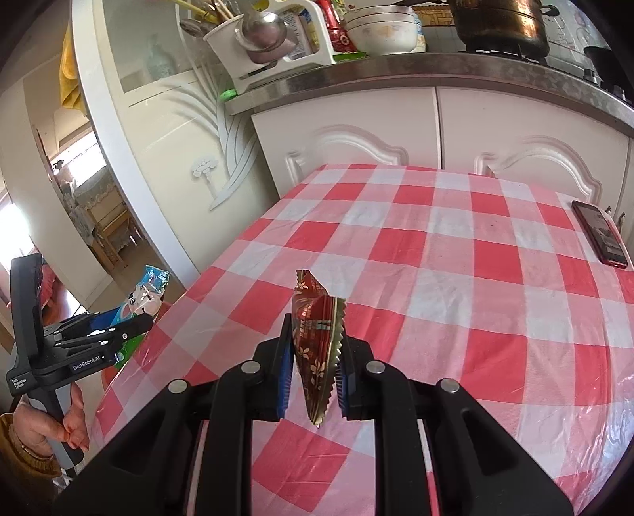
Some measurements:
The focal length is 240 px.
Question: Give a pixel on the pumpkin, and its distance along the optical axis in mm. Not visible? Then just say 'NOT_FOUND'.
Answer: NOT_FOUND

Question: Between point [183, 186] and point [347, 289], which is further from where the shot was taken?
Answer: My answer is point [183, 186].

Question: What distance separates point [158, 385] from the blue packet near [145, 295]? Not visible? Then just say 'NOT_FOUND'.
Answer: approx 98 millimeters

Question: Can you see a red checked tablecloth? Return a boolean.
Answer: true

